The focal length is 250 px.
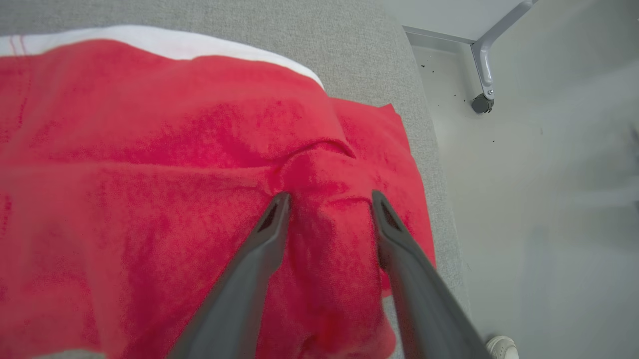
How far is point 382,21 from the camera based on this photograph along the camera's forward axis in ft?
0.889

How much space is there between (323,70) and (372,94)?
0.050 meters

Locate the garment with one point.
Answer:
[150,175]

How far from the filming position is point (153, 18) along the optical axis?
18.1 cm

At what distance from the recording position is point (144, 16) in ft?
0.588

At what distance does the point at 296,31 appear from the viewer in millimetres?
220

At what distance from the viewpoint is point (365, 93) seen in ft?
0.736

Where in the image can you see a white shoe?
(501, 346)

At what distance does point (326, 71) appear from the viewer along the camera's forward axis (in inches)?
8.58

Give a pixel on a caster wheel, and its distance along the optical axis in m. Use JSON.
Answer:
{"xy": [481, 103], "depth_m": 0.718}

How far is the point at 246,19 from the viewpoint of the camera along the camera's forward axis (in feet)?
0.678

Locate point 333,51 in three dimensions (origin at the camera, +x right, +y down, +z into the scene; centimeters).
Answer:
(1.2, -11.9, 22.7)

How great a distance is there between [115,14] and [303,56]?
14.4 cm

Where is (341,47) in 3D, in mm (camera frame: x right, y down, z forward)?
(20, -125, 232)

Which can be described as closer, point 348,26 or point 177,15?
point 177,15

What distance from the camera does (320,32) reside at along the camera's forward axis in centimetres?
23.0

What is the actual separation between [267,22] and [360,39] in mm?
93
